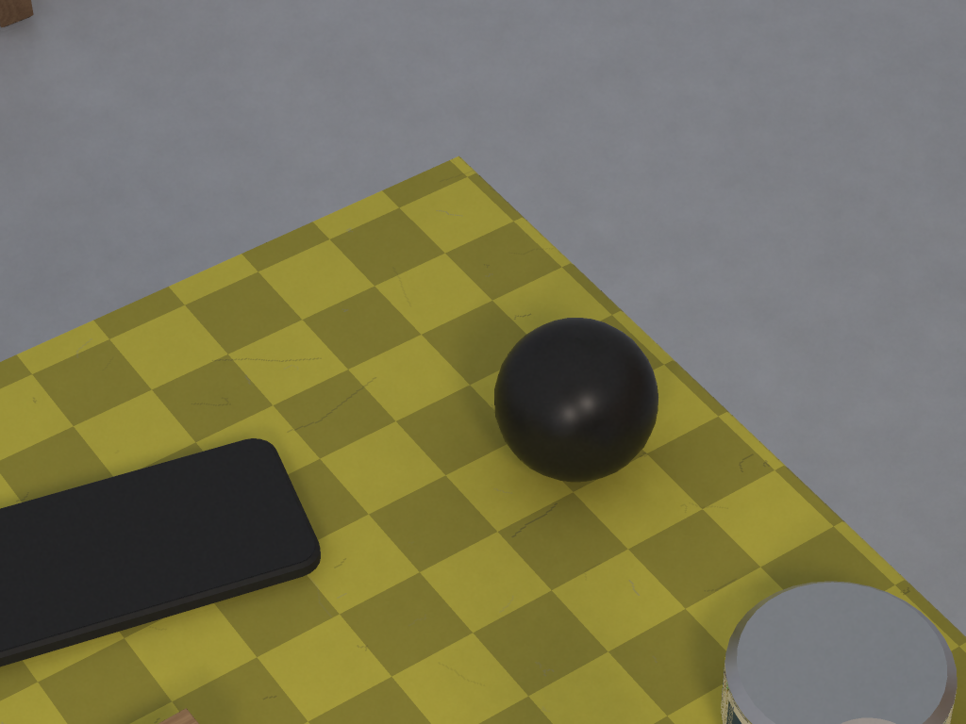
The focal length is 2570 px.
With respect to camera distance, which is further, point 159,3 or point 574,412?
point 159,3

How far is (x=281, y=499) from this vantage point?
1.040 metres

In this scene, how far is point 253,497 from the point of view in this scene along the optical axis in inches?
40.97

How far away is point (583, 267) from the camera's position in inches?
90.12

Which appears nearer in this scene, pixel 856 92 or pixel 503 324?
pixel 503 324

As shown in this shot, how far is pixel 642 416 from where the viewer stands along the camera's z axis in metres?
1.023

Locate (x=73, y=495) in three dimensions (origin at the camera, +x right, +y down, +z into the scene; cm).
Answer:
(-16.6, 5.4, 104.2)

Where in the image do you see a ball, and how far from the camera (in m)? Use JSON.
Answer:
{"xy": [575, 400], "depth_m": 1.009}

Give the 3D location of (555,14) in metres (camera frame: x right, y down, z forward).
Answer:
(0.072, -0.345, 2.551)

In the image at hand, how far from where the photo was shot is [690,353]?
7.253ft

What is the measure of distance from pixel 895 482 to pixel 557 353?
1133 mm

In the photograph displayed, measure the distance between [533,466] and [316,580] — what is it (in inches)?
3.86

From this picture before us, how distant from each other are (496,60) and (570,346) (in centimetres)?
151.0

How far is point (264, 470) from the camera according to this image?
41.37 inches

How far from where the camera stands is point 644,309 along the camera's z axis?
2.250m

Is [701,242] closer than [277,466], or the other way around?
[277,466]

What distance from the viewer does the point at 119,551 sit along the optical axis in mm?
1021

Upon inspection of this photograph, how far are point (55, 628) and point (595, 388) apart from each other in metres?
0.230
